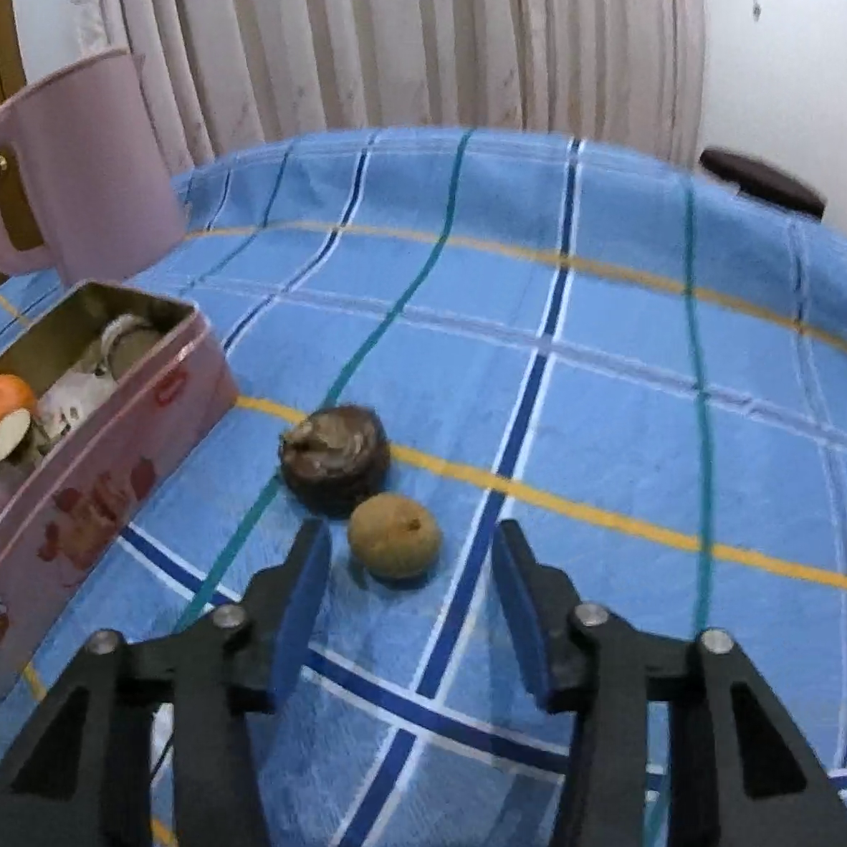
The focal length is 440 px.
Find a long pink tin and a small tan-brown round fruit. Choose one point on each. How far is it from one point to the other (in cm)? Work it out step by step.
Long pink tin: at (84, 498), depth ≈ 12.8 cm
Small tan-brown round fruit: at (393, 537), depth ≈ 11.8 cm
Gap in the image plane ≈ 11.5 cm
Depth gap = 12.8 - 11.8 = 1.0 cm
Distance = sqrt(gap in the image plane^2 + depth gap^2) = sqrt(11.5^2 + 1.0^2) = 11.5 cm
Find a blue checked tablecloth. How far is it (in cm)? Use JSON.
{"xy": [635, 376], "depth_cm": 17.4}
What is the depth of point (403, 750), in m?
0.092
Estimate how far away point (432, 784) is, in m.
0.085
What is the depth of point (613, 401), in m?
0.166
